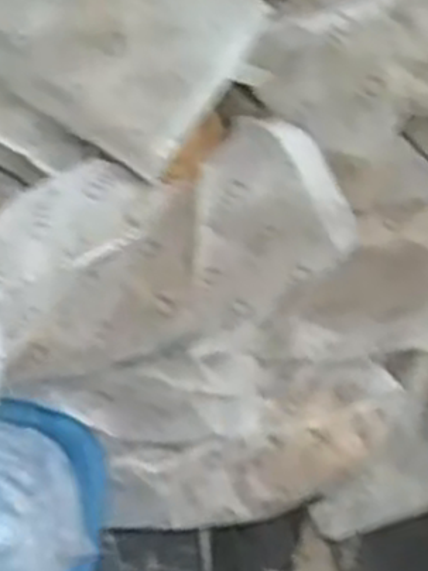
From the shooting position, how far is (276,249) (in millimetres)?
589

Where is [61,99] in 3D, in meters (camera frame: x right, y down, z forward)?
(-0.090, -0.109, 0.585)

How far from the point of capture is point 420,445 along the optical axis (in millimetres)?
728

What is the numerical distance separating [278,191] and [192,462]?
20.4 cm

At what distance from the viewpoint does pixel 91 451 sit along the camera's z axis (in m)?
0.646

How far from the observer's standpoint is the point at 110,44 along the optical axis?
1.868 feet

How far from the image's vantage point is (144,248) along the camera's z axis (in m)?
0.585

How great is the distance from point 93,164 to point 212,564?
0.285 metres

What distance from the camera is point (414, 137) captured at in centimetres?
65.4

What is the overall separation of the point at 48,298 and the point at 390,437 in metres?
0.276

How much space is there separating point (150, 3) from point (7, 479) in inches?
11.51

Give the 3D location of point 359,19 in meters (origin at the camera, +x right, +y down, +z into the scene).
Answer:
(0.079, -0.144, 0.541)

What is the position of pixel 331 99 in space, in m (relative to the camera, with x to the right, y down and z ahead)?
(0.065, -0.103, 0.555)

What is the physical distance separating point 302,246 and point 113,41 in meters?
0.161

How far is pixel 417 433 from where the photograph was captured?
0.730 meters

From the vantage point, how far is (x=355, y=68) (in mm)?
542

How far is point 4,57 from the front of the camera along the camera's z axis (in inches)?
23.06

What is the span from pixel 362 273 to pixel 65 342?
0.631 feet
